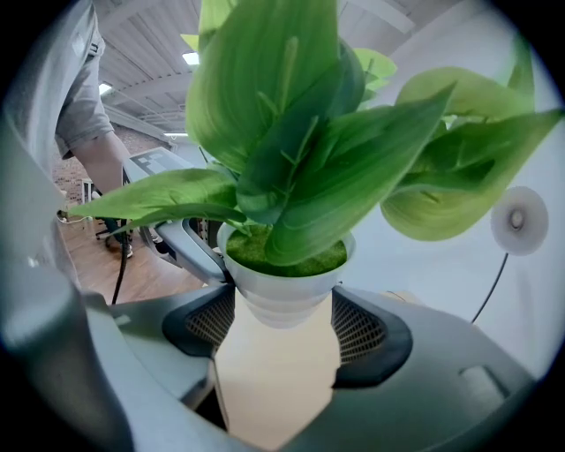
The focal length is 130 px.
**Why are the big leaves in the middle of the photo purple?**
The big leaves in the middle aren't purple; they are green.

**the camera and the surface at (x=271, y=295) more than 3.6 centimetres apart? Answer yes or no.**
Yes

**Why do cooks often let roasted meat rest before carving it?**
Resting helps the meat hold on to its juices, so less runs out when it is cut.

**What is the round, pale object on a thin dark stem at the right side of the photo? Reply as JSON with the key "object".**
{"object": "lamp"}

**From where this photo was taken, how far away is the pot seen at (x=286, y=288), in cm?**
Approx. 6.6 centimetres

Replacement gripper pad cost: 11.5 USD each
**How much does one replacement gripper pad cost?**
11.5 USD

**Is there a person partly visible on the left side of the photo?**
Yes, part of a person, including an arm, can be seen on the left.

